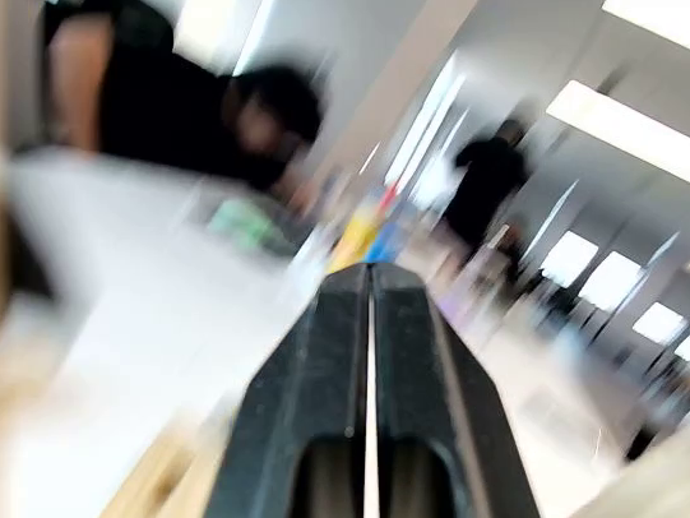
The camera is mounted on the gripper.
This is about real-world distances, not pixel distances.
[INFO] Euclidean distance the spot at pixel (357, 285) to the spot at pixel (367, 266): 10 mm.
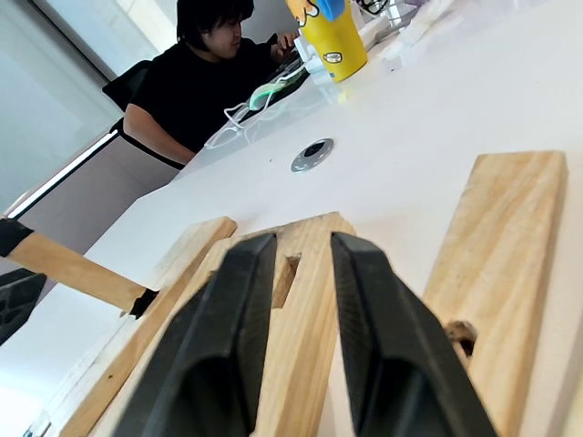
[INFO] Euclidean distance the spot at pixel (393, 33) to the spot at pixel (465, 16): 174 mm.
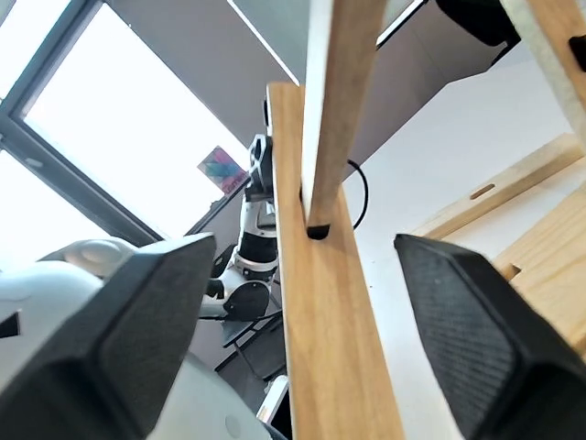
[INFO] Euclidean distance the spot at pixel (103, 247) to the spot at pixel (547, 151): 512 mm.
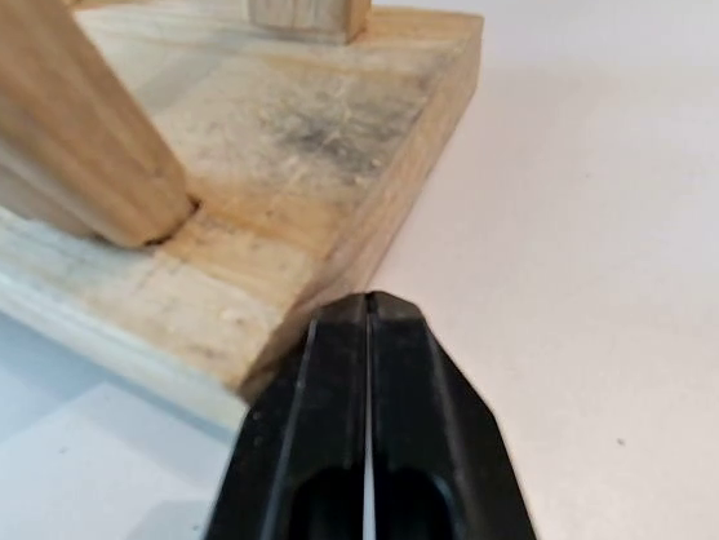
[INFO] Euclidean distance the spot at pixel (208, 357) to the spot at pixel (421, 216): 73 mm.
